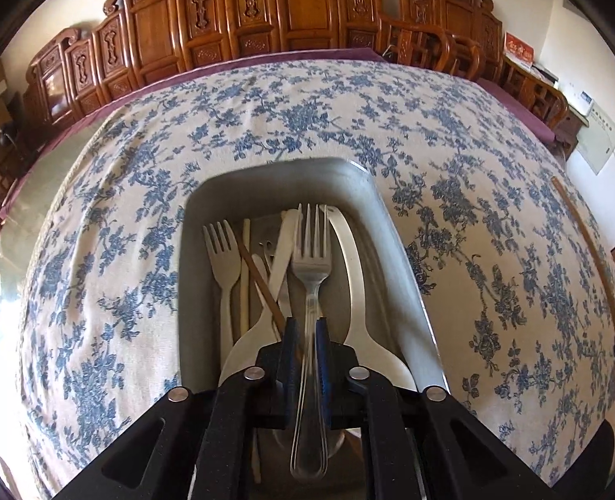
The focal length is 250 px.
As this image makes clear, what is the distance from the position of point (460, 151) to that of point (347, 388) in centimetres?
32.4

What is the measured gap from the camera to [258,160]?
9.58 inches

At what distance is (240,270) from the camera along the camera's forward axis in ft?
0.566

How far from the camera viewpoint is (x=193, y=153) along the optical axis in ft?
0.848

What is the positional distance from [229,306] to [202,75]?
99.5 cm

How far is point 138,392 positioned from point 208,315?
0.089 metres

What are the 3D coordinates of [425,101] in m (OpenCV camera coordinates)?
(0.204, -0.261, 0.342)

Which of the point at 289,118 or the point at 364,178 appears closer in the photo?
the point at 364,178

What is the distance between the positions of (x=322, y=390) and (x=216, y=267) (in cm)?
12.4

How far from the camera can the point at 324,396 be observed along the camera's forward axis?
70mm

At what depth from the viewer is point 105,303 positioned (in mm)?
163

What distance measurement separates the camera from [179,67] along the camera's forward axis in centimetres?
80.2

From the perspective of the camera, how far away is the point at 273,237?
0.189 metres

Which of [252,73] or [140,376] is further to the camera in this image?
[252,73]

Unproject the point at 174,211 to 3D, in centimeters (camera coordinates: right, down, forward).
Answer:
(-12.7, -3.8, 21.2)

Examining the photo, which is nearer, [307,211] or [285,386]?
[285,386]

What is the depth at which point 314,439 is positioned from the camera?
9.9cm

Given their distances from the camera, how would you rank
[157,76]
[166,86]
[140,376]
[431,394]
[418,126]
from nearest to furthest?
[431,394]
[140,376]
[418,126]
[166,86]
[157,76]

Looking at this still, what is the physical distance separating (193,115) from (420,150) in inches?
12.84

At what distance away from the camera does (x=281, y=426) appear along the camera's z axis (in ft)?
0.205

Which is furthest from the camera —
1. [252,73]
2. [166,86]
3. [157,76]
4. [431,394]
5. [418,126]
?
[157,76]

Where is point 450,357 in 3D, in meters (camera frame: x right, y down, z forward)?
(0.102, 0.075, 0.143)

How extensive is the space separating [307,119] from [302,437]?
0.323 metres
